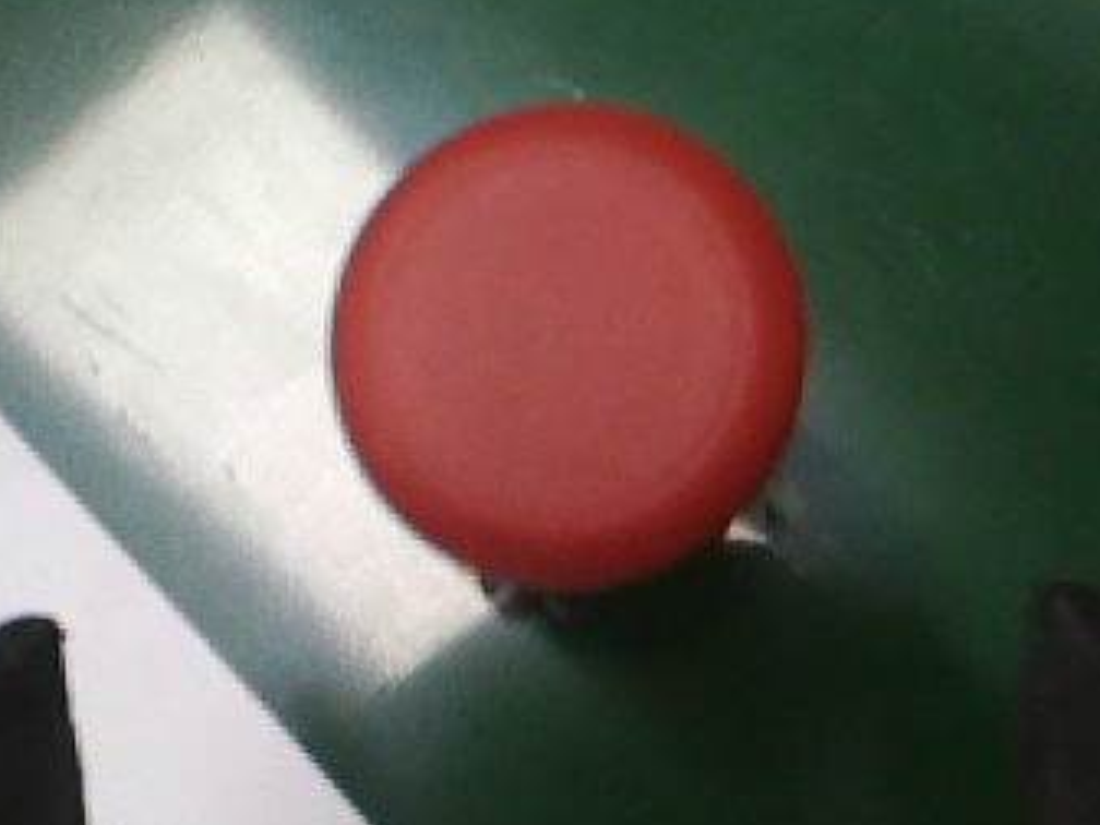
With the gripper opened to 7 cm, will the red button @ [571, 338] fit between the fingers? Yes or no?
Yes
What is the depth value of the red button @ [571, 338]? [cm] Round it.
About 12 cm
